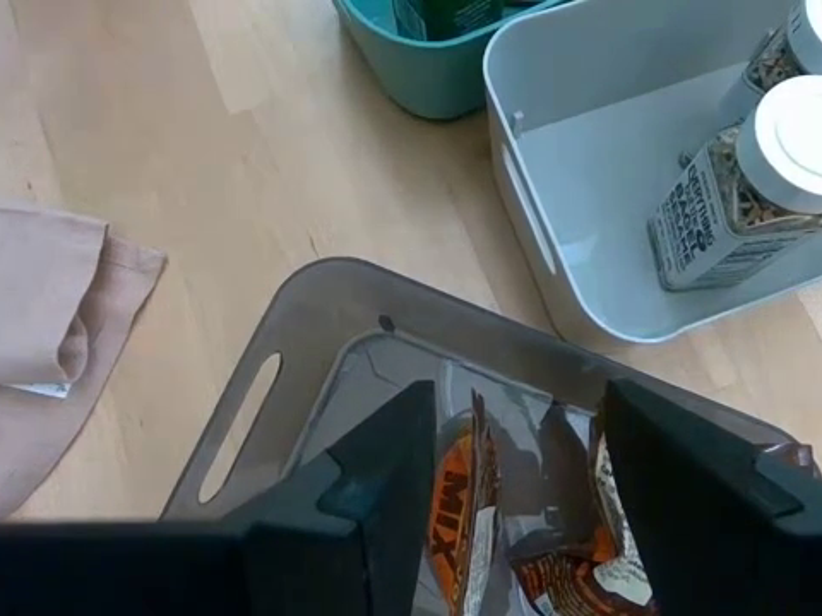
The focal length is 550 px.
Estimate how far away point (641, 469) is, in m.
0.088
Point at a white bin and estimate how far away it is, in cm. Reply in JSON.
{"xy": [613, 71], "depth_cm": 27.4}
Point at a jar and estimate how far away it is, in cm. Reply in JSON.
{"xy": [769, 182], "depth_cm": 17.8}
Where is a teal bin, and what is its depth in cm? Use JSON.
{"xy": [427, 71], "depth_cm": 24.1}
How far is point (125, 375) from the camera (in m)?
0.266
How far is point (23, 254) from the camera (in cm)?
25.5
